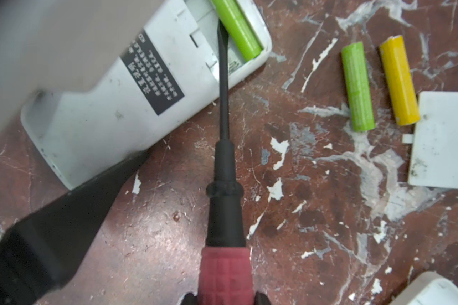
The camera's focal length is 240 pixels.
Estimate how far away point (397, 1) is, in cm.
13.1
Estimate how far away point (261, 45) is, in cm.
12.2
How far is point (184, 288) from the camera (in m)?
0.151
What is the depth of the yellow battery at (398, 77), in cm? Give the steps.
Real span ≈ 4.3 cm
Edge pixels: (389, 38), (409, 124)
Apparent span = √((409 - 389)² + (124 - 38)²) = 88 px
Depth = focal length · real span / apparent span = 240 · 4.3 / 88 = 11.7 cm
